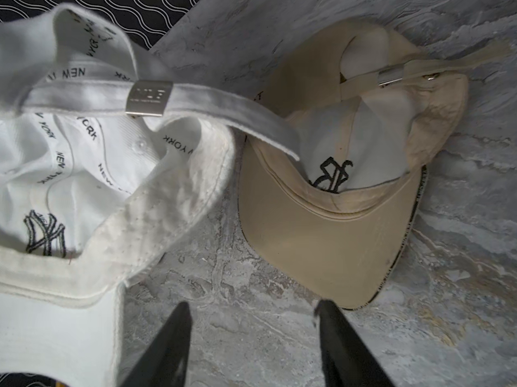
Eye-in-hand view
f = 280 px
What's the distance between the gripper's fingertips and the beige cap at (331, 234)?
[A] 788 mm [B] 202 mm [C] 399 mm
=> [B]
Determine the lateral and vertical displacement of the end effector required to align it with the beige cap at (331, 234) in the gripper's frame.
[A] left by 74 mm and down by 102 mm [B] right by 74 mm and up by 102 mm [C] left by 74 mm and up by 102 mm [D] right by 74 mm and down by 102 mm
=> [D]
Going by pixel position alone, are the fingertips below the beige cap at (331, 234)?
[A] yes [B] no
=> [A]
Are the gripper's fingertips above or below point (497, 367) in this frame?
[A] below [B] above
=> [B]
